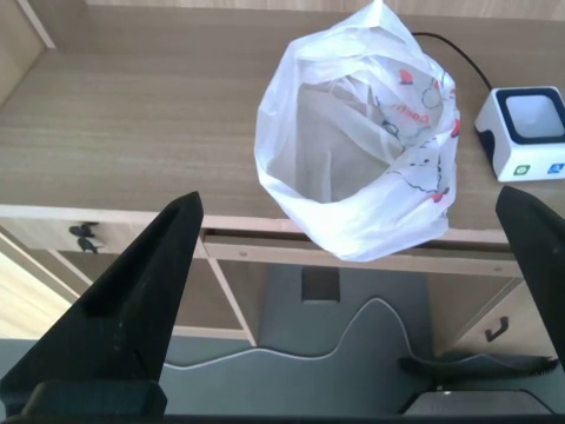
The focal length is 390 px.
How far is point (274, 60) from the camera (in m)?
0.644
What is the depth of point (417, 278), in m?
1.188
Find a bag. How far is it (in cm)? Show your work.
Pixel: (360, 124)
Edge pixels: (285, 52), (444, 230)
Span in pixels = sqrt((444 - 285)**2 + (230 - 52)**2) = 239 px
Real span ~ 30.0 cm
Distance = focal length * real span / span in pixels = 390 * 30.0 / 239 = 49.0 cm
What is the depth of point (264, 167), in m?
0.394
